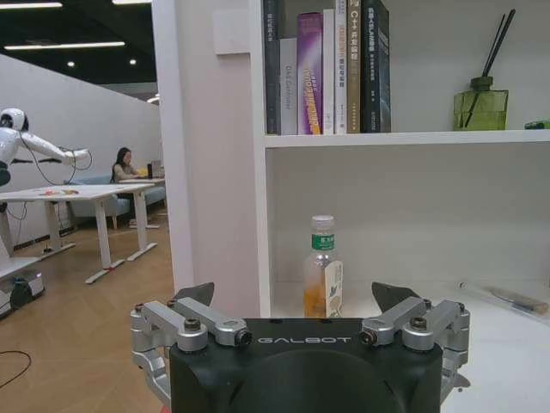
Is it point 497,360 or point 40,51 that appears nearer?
point 497,360

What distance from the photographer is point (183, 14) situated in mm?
741

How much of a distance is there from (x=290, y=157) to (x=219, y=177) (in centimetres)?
17.4

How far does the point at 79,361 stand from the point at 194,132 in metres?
1.65

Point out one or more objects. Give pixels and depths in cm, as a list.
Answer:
- dark pen (515,298): 67.9 cm

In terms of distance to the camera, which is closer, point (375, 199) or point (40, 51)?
point (375, 199)

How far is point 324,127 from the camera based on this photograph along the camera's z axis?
0.60 metres

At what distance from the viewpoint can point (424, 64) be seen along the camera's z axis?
2.386 feet

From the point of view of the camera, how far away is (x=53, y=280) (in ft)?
9.61

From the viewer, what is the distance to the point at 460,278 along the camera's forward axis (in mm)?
811

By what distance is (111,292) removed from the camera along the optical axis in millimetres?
2665

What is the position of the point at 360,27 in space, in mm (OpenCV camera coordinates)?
(139, -302, 554)

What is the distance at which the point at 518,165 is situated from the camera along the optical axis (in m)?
0.76

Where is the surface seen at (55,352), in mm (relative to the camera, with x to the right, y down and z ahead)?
(-1241, 792, 1886)

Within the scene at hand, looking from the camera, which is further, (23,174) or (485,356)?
(23,174)

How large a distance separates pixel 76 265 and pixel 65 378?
6.289 ft

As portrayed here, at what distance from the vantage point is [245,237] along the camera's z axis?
82.4cm

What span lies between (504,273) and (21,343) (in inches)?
96.00
